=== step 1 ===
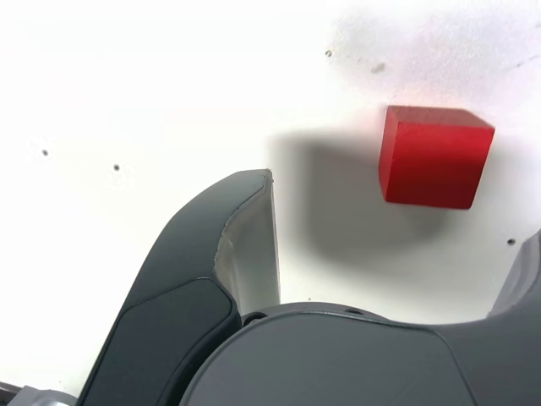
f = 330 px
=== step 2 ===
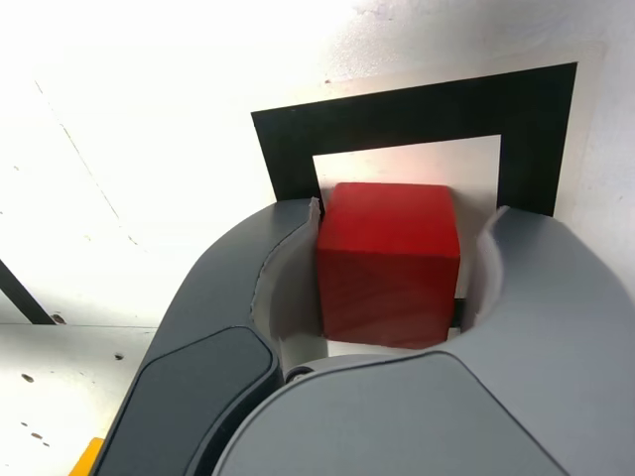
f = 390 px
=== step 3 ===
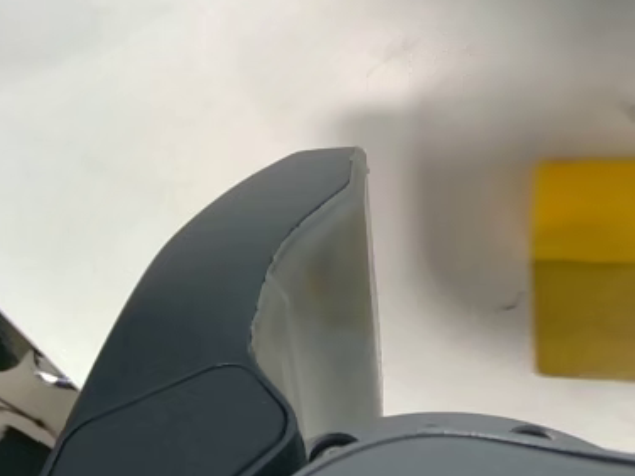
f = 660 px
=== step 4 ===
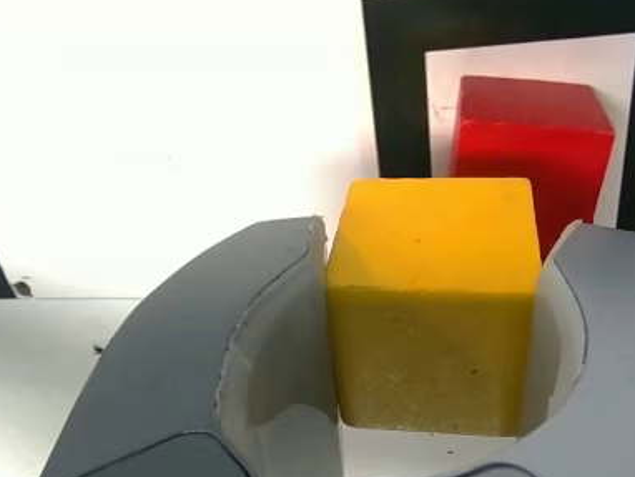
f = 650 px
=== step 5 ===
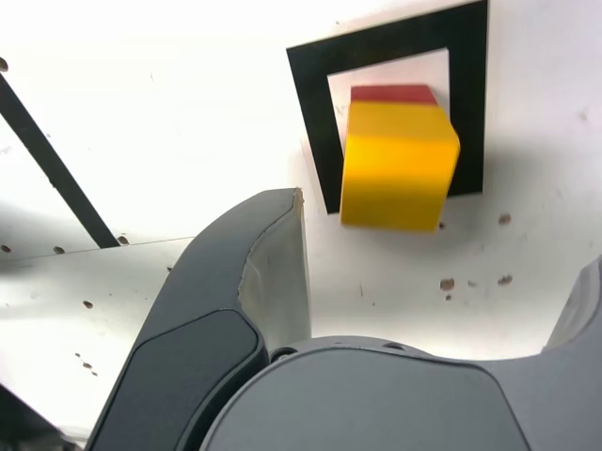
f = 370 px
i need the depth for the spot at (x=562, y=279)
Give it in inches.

10.1

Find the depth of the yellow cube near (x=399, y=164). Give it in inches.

5.2

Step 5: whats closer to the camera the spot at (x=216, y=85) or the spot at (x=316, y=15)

spot at (x=316, y=15)

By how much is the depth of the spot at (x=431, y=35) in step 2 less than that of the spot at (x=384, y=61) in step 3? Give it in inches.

2.2

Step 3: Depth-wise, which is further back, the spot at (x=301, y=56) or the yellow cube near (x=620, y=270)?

spot at (x=301, y=56)

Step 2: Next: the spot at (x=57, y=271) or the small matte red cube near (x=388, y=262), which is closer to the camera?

small matte red cube near (x=388, y=262)

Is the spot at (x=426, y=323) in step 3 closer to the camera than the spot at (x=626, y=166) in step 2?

no

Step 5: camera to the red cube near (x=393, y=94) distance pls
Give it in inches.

7.1

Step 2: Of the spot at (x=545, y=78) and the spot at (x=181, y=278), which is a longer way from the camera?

spot at (x=181, y=278)

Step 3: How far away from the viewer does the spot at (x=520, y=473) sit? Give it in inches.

2.3

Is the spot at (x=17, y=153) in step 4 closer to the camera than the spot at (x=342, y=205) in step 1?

no

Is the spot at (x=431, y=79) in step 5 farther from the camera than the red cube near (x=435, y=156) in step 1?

yes

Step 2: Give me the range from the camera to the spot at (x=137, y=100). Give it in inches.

5.4

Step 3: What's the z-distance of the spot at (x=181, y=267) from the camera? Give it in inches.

3.7

